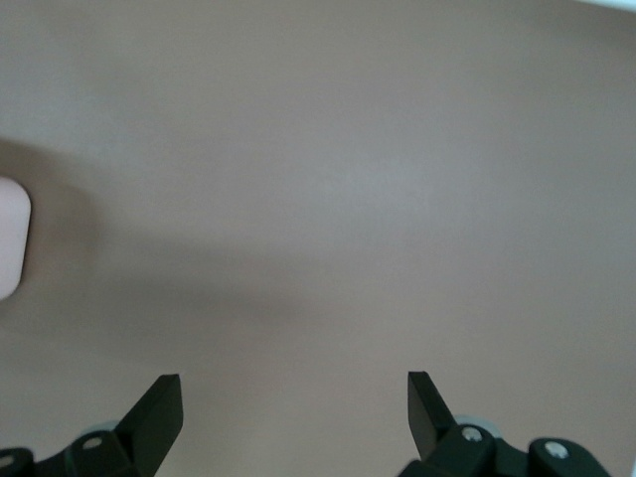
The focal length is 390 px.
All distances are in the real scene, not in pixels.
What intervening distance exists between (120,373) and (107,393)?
4.1 cm

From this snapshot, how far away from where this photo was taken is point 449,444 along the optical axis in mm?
103

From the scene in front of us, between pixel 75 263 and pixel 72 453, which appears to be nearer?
pixel 72 453

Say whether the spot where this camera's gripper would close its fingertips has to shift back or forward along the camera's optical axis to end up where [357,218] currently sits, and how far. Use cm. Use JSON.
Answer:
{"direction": "forward", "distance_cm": 43.8}

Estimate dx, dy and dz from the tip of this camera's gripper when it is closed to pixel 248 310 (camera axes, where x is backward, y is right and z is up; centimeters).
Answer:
(-45.1, -10.3, -5.3)

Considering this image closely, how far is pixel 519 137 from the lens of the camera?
591 mm

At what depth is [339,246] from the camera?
606mm

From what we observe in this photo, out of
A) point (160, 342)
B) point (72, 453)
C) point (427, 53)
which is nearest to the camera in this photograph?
point (72, 453)

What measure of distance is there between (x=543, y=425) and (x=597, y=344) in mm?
161

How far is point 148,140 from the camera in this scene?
59.2cm

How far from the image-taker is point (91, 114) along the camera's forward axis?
1.932 feet

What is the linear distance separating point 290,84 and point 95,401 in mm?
599

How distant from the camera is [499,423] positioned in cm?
63.0

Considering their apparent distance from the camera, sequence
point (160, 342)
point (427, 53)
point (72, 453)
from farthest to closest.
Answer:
point (160, 342), point (427, 53), point (72, 453)

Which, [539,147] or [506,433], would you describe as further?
[506,433]

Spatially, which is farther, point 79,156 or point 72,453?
point 79,156

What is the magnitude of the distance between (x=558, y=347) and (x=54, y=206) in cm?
83.8

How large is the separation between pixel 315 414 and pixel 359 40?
596mm

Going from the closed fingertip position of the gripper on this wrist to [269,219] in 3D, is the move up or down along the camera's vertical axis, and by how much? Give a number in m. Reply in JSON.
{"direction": "up", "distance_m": 0.092}

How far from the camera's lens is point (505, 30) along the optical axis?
0.576 m

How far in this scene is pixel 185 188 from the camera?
599 millimetres

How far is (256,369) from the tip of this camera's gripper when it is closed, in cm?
49.2

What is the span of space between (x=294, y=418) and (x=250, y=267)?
0.853ft

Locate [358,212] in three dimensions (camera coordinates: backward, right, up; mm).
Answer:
(-601, 59, 44)

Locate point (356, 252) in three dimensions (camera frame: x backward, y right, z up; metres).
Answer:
(-0.607, 0.056, -0.020)

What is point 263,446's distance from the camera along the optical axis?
2.081 ft

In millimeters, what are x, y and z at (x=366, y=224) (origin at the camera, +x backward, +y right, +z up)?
(-603, 71, 25)
